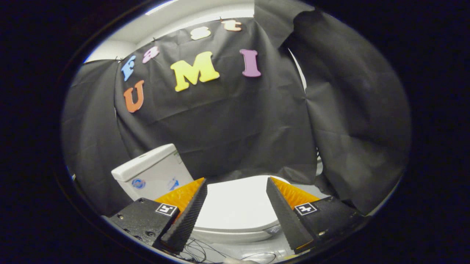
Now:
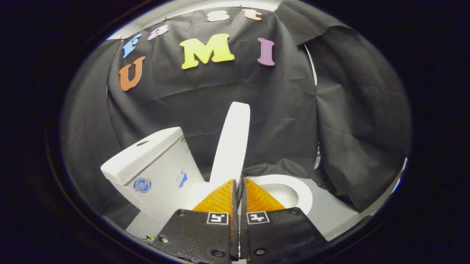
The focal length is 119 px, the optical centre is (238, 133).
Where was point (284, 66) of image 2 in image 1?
[270, 74]
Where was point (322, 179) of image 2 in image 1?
[326, 184]
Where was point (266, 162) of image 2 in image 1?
[266, 171]
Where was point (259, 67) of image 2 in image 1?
[246, 79]
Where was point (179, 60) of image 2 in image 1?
[172, 83]
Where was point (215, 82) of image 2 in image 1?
[207, 101]
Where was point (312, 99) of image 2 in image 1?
[302, 104]
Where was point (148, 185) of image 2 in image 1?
[142, 184]
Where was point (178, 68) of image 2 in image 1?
[172, 90]
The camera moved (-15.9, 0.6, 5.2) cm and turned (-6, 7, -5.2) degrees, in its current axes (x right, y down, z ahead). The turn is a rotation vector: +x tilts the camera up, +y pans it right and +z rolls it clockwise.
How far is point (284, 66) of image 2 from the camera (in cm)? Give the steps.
Same point in image 1: (270, 74)
Lens distortion: too large to triangulate
Depth ≈ 74.7 cm
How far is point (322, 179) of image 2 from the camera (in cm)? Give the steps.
Same point in image 1: (326, 184)
Lens distortion: too large to triangulate
Depth ≈ 79.3 cm
